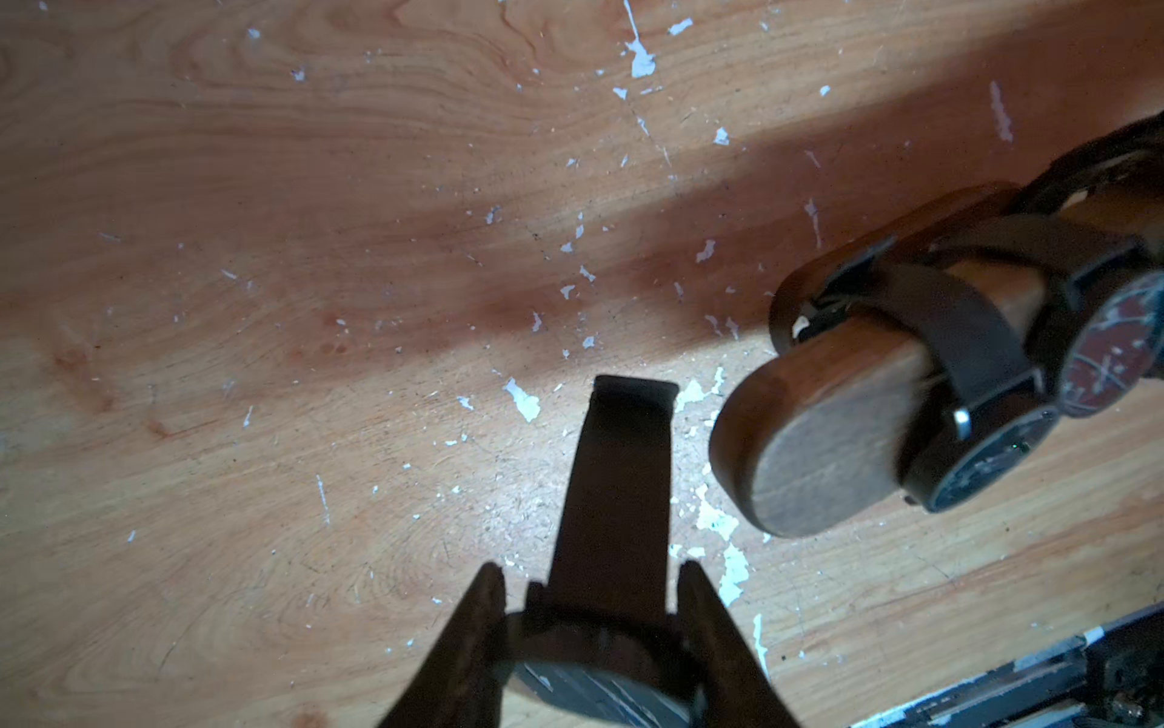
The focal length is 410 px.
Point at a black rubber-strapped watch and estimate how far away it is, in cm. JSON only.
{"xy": [1000, 415], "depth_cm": 9.9}
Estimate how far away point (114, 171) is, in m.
0.15
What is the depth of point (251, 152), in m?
0.15
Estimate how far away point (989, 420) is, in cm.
9.9
